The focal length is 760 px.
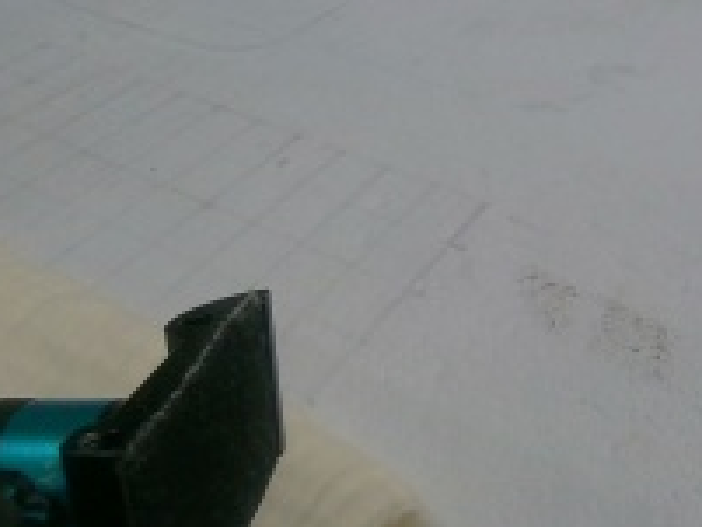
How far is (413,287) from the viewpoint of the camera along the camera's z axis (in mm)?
223

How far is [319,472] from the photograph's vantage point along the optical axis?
0.154 m

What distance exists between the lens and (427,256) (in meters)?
0.233

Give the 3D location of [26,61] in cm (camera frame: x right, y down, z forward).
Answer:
(-13.2, -8.3, 34.3)

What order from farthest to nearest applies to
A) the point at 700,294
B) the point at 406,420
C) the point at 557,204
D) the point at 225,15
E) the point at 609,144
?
the point at 225,15, the point at 609,144, the point at 557,204, the point at 700,294, the point at 406,420

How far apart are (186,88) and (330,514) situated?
8.53 inches

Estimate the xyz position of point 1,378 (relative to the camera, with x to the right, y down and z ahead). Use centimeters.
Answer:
(-8.1, 2.8, 19.1)

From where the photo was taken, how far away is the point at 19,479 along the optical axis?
7.5 cm

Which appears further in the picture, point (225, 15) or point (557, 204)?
point (225, 15)

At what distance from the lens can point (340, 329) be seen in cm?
21.3

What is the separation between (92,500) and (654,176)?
0.766 feet

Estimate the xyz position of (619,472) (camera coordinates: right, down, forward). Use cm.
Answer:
(6.4, 5.0, 17.0)

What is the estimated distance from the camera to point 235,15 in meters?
0.368

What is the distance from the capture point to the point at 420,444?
0.597 ft

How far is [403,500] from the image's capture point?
148mm

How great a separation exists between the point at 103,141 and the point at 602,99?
0.189 metres

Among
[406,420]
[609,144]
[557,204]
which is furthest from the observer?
[609,144]

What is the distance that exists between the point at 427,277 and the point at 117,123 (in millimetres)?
143

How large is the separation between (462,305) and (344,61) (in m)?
0.154

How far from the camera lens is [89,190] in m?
0.271

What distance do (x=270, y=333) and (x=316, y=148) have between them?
182 millimetres

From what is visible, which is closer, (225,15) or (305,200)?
(305,200)

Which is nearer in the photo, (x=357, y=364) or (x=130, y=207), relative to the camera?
(x=357, y=364)
